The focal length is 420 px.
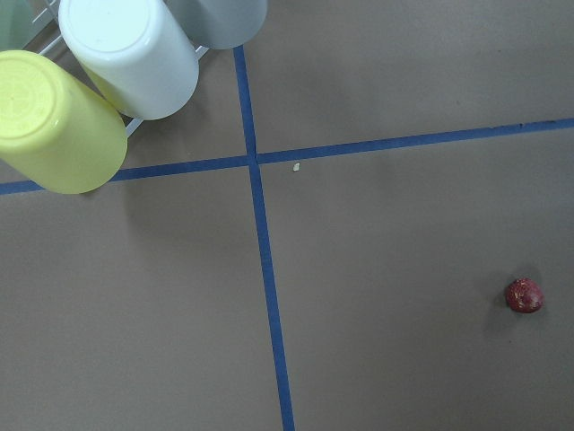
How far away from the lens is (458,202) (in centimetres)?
39.7

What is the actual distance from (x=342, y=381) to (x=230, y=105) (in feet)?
0.89

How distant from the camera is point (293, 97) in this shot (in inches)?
15.56

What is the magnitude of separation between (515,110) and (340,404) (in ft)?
1.07

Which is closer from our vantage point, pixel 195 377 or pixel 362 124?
pixel 195 377

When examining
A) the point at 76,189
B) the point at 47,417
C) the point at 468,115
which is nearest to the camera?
the point at 76,189

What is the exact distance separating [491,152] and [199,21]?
0.29 meters

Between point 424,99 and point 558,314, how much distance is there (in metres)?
0.24

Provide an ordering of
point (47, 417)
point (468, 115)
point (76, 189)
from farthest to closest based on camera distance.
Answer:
1. point (468, 115)
2. point (47, 417)
3. point (76, 189)

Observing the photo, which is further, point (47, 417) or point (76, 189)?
point (47, 417)

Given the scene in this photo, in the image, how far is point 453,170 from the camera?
0.40m

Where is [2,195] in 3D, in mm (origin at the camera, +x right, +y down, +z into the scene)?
(-251, -20, 365)

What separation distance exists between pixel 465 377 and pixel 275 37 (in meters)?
0.36

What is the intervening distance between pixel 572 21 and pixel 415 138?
8.44 inches

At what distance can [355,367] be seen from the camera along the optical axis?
373 mm

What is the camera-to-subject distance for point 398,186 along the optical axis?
1.292 ft

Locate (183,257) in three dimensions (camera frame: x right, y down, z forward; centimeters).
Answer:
(-9.3, 3.5, 37.2)

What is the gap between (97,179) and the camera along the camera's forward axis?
0.29 metres

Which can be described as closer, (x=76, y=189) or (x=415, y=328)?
(x=76, y=189)

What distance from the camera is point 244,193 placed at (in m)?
0.38

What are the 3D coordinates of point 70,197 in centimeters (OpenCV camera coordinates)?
(-19.2, -1.8, 36.9)

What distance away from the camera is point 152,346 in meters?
0.36

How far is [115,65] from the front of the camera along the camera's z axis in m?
0.23
